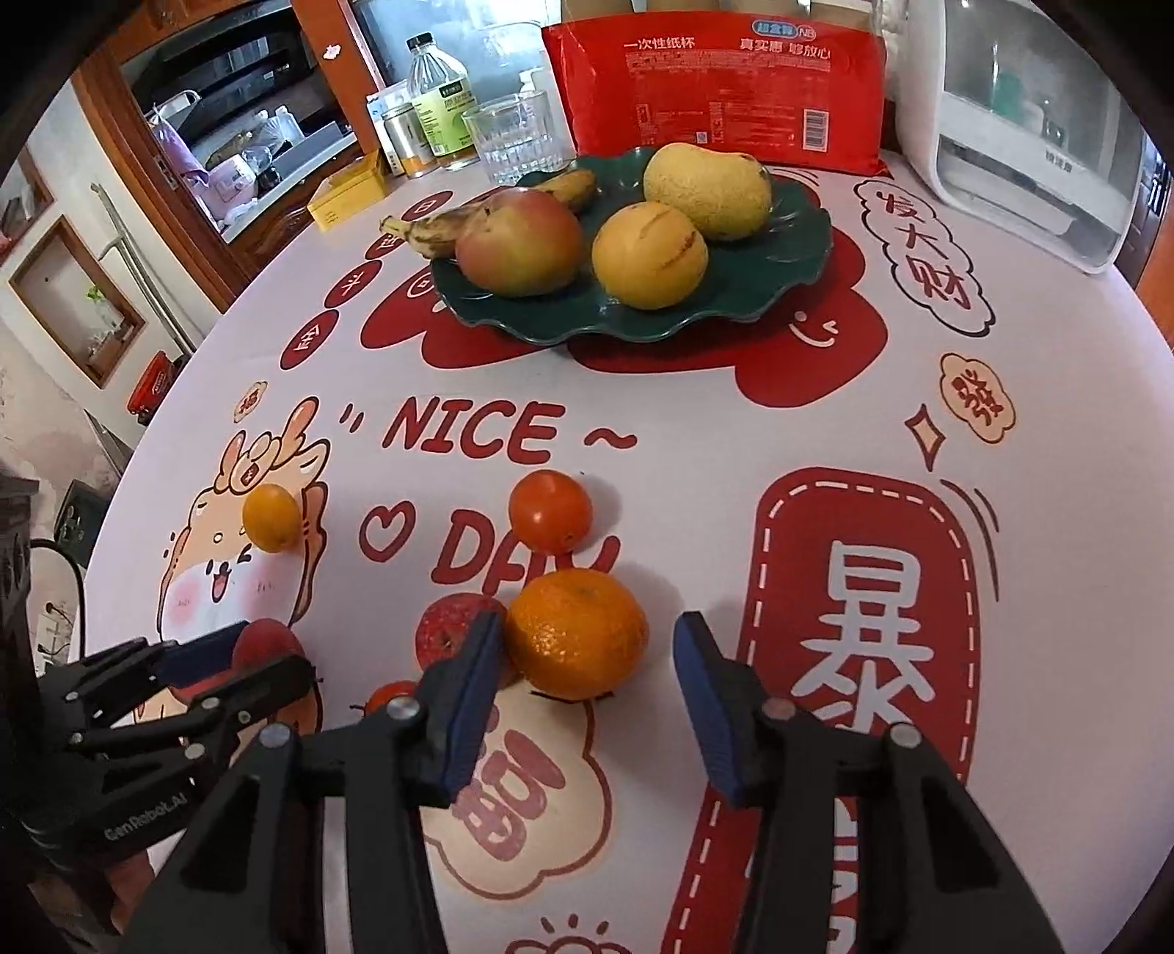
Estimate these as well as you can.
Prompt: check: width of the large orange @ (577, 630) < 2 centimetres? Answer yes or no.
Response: No

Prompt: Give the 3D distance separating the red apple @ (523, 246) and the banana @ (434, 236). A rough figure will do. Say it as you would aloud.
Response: Eight centimetres

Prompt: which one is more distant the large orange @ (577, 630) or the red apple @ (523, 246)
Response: The red apple

